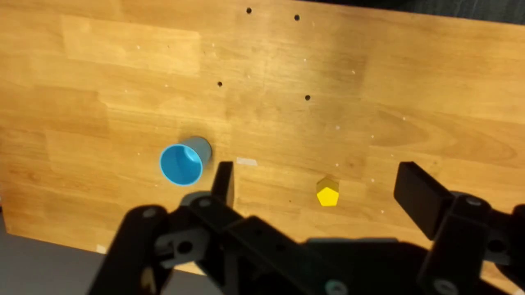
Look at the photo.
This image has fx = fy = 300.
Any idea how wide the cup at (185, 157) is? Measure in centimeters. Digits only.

9.4

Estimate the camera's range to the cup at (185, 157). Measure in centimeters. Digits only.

58.5

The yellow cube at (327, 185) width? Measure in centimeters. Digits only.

3.8

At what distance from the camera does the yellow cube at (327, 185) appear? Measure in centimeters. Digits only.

54.4

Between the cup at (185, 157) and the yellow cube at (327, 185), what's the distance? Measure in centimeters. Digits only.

27.5

